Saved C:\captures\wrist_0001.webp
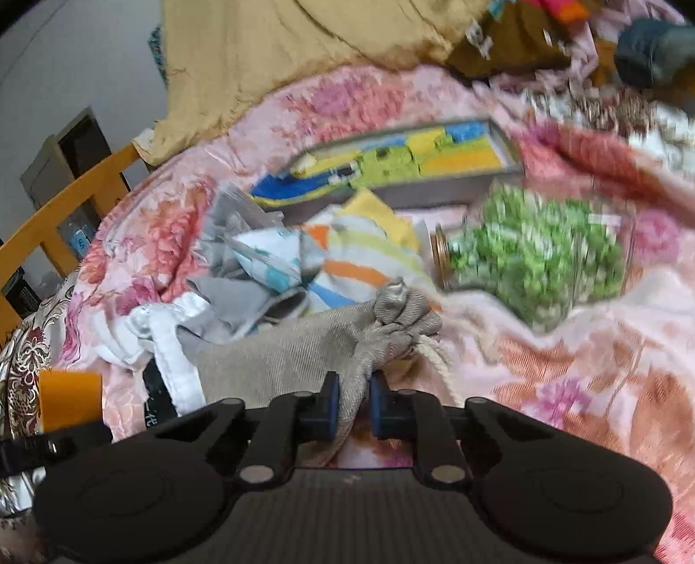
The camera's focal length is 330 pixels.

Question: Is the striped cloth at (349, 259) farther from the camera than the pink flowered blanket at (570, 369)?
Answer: Yes.

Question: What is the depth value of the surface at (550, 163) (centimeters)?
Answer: 34.8cm.

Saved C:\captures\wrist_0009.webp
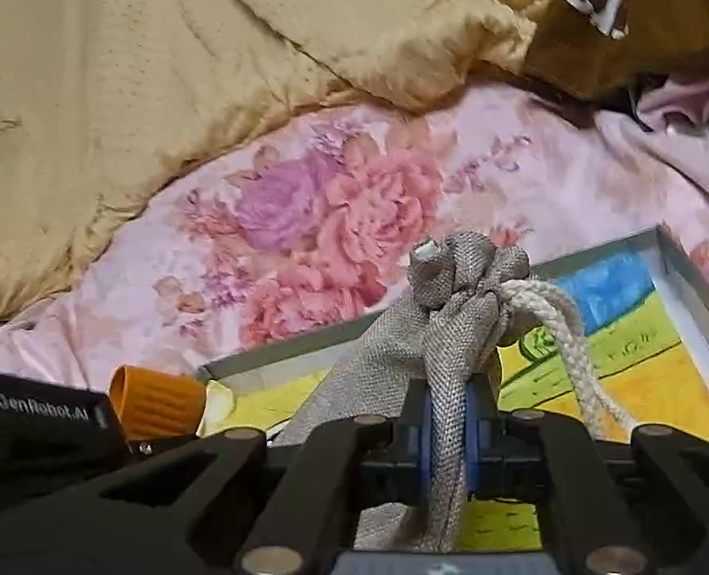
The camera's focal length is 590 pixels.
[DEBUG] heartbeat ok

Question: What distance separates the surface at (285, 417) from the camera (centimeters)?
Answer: 38.8cm.

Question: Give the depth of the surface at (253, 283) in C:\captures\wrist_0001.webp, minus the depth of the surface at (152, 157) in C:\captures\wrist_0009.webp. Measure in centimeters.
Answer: -49.4cm.

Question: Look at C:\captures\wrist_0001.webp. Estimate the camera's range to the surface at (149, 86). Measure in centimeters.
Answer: 108.2cm.

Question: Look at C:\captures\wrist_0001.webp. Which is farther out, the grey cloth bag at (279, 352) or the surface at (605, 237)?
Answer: The surface at (605, 237).

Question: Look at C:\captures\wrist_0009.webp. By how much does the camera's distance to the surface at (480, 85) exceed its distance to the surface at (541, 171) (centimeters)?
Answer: 11.3cm.

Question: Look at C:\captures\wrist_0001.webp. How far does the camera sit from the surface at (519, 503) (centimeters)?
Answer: 4.0cm.

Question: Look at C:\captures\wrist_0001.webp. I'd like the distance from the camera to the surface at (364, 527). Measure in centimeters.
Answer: 4.0cm.

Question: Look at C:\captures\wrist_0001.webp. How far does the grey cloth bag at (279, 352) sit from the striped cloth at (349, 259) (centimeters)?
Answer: 9.6cm.

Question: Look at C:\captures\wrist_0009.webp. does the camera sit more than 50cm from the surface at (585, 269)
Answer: No.

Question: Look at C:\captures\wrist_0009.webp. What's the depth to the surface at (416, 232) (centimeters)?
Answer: 53.4cm.

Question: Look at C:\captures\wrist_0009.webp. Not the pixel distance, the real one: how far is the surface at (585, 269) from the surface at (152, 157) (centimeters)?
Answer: 58.6cm.

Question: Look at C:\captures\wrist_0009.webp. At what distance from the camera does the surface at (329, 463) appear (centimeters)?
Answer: 8.3cm.

